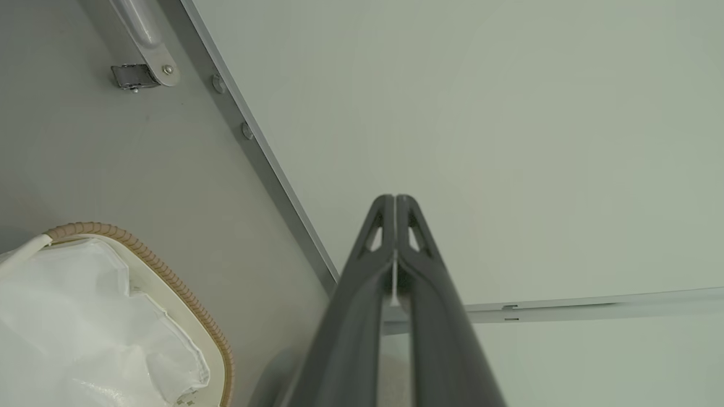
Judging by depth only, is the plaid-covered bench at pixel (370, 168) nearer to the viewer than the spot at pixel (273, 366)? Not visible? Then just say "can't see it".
can't see it
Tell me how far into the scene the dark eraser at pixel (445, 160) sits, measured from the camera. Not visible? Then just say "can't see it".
can't see it
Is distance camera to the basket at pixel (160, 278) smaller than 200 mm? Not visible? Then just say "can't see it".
No
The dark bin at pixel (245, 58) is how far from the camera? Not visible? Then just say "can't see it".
can't see it
